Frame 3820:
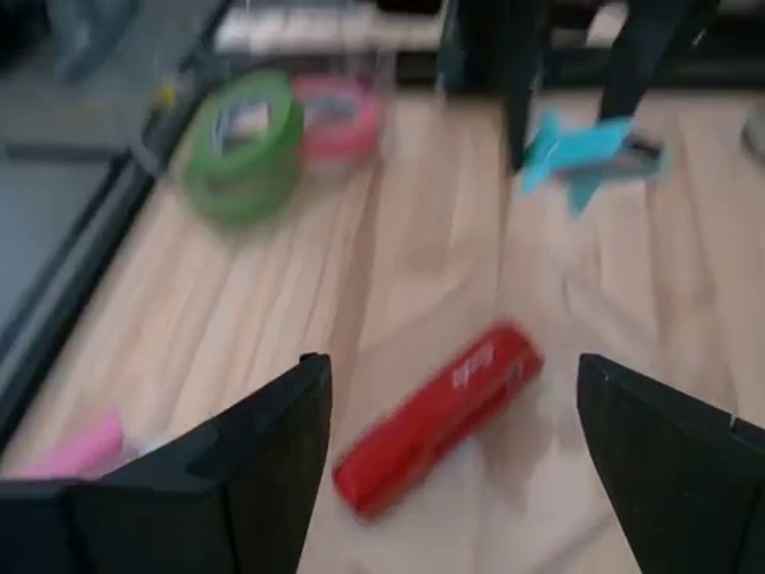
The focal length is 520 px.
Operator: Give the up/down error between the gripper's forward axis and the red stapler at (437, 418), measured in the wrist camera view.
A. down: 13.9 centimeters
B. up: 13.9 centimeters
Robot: A
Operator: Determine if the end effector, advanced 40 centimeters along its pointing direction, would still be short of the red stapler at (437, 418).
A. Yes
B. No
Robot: B
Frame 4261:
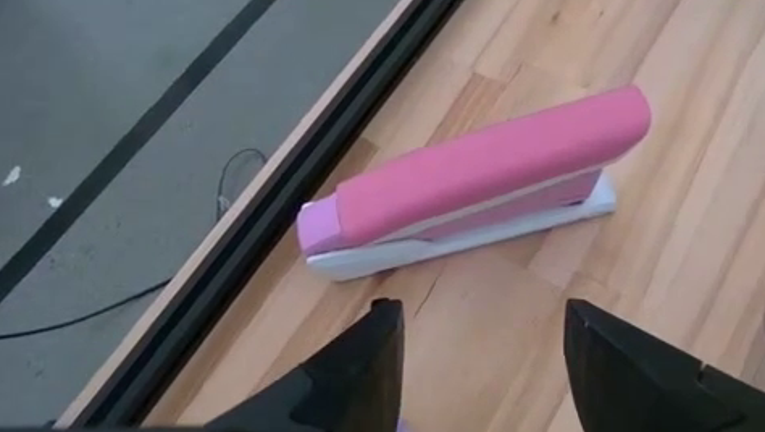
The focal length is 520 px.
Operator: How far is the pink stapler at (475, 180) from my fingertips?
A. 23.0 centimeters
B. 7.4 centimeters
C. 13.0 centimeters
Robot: C
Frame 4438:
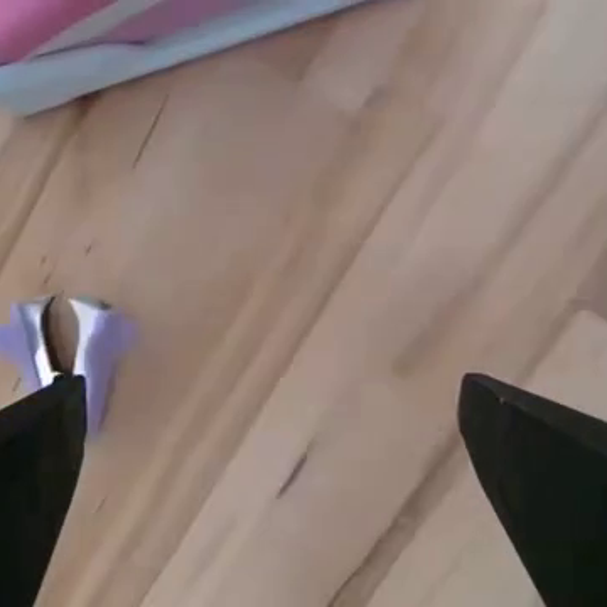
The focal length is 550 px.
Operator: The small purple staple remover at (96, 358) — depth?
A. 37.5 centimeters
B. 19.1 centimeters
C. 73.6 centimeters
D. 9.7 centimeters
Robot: B
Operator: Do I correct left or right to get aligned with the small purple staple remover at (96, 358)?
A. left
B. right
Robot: A
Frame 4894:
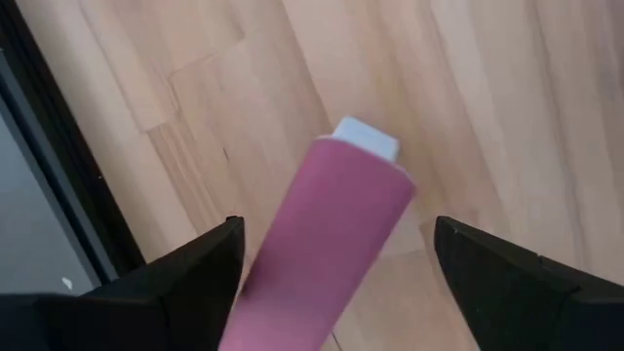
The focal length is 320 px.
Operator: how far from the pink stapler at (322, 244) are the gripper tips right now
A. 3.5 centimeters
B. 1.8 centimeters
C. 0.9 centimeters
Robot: A
